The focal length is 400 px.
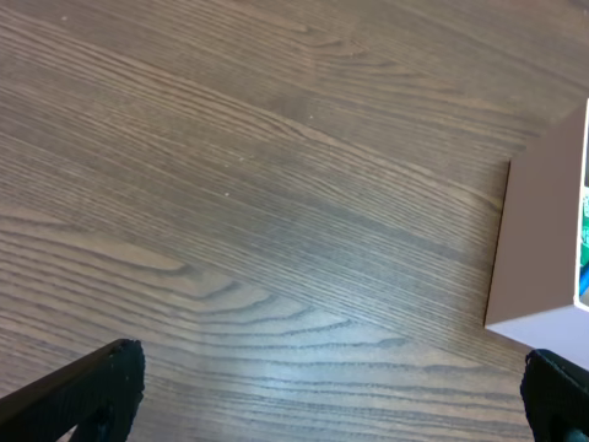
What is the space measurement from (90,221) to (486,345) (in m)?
0.33

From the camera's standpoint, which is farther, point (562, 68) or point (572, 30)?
point (572, 30)

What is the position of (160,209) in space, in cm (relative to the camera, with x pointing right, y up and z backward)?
(-10.5, 0.9, -32.5)

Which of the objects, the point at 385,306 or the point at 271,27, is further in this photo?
the point at 271,27

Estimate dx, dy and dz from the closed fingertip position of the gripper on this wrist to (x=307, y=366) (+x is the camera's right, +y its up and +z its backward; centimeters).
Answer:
(0.2, -7.4, -20.0)

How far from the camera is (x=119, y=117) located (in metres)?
0.35

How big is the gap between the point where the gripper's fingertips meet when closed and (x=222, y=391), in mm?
212

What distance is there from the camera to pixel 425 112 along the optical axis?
406 millimetres

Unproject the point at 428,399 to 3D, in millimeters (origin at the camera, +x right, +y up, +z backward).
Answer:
(104, -138, -298)

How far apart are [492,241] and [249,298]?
230 millimetres

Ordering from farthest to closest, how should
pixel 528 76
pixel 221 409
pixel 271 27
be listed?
pixel 528 76
pixel 271 27
pixel 221 409

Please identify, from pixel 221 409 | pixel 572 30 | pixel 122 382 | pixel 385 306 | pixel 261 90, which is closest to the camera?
pixel 122 382

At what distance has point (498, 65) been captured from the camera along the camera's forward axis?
1.483 feet

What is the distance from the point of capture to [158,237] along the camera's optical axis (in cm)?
31.6

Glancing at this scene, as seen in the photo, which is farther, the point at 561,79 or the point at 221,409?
the point at 561,79

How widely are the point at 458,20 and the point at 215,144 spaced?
0.34 metres

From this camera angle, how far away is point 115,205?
320 millimetres

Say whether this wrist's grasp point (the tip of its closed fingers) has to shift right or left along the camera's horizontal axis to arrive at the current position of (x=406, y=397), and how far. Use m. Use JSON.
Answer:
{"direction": "right", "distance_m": 0.078}

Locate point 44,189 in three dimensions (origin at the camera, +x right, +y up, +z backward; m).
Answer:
(-0.187, 0.024, -0.317)

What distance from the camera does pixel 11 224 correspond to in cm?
30.4

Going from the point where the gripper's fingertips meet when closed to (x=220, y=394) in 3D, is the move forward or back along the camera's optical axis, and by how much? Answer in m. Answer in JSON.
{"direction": "forward", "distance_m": 0.185}

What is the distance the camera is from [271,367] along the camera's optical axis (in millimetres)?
291

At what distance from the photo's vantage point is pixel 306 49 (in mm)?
412

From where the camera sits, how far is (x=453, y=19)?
470mm

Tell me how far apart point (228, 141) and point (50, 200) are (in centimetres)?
14.3

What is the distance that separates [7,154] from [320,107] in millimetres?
259

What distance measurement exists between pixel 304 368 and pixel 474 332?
148 mm
